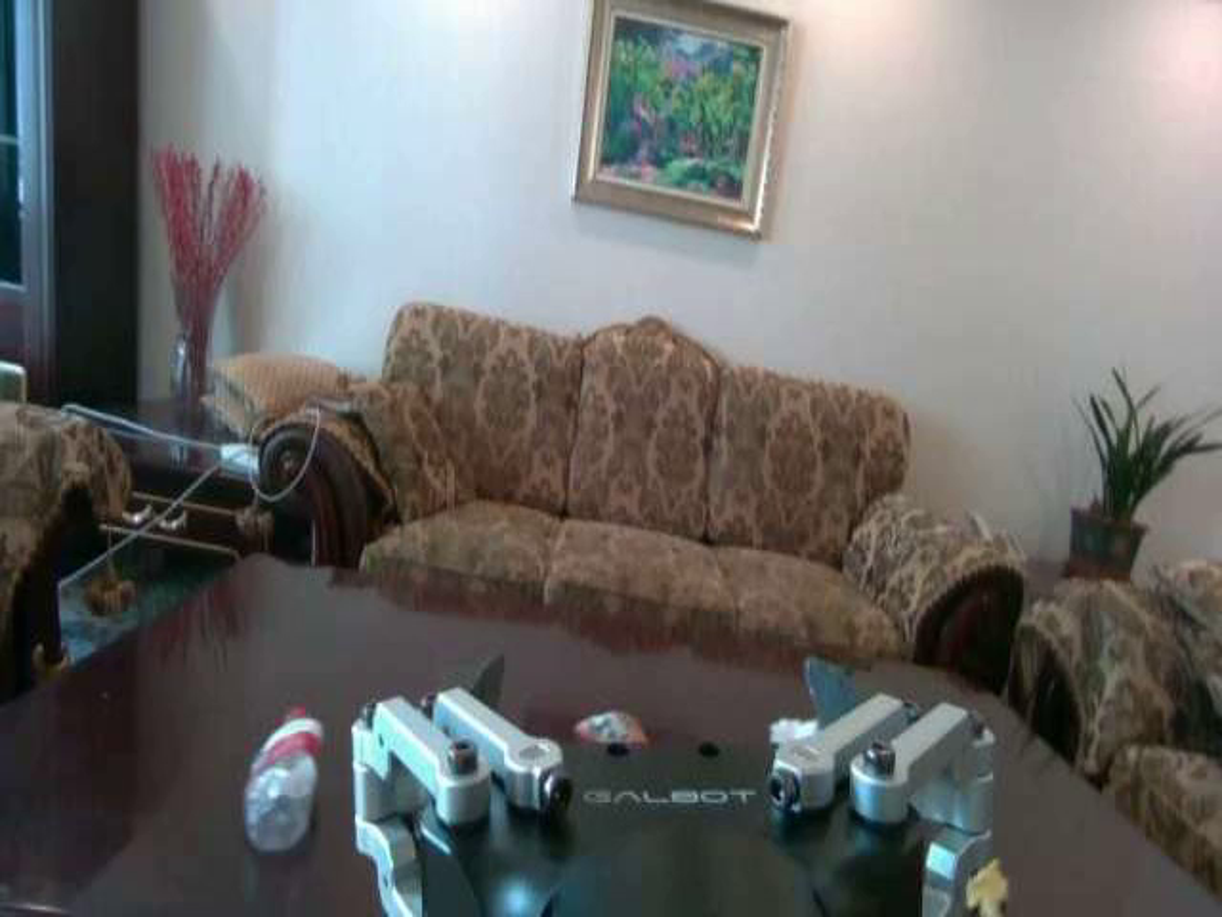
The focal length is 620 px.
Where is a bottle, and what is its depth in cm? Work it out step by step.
Pixel: (277, 801)
Edge pixels: (251, 775), (315, 785)
Span in pixels = √((315 − 251)² + (785 − 775)²) = 65 px
True span ≈ 7.0 cm
Distance from the camera = focal length × true span / span in pixels = 620 × 7.0 / 65 = 66.8 cm
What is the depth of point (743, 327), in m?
2.710
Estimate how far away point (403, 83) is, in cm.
259.9
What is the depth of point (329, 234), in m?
2.663
